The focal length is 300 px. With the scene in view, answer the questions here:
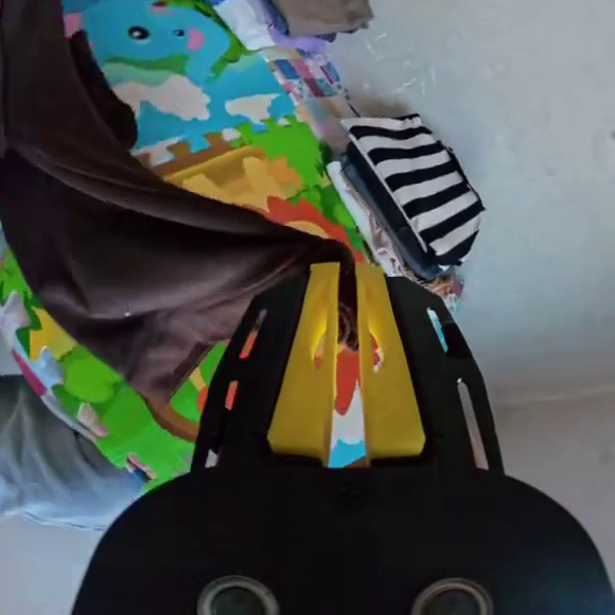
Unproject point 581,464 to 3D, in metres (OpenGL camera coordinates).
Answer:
(1.300, -0.847, -0.972)

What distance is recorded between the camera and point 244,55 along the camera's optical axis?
587 mm

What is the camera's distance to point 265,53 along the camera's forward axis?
0.64m

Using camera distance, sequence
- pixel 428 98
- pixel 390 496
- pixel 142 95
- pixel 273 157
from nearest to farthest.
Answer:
1. pixel 390 496
2. pixel 142 95
3. pixel 273 157
4. pixel 428 98

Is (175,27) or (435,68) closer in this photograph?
(175,27)

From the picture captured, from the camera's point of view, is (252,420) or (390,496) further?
(252,420)

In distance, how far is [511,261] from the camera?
0.94 meters

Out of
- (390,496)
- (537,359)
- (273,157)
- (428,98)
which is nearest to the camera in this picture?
(390,496)

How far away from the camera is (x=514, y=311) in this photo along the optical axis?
3.513 feet

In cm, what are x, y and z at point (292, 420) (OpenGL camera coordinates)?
(-0.4, -2.6, -6.9)

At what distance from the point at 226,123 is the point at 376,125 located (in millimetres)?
366

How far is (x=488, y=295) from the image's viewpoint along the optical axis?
3.596ft

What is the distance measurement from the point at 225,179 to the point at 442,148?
2.079 feet

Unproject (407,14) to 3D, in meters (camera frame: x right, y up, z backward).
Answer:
(0.268, 0.857, -0.574)

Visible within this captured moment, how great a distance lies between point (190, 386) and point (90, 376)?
139 mm

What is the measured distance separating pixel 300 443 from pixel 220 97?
69.1 cm

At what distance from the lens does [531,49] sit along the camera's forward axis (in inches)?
18.01

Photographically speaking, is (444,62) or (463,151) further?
(463,151)

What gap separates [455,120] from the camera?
2.399 ft

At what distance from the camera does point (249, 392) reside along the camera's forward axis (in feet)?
0.24

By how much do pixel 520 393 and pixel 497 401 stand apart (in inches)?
6.67

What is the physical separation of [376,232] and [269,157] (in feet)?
1.01

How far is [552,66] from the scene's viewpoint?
1.488ft
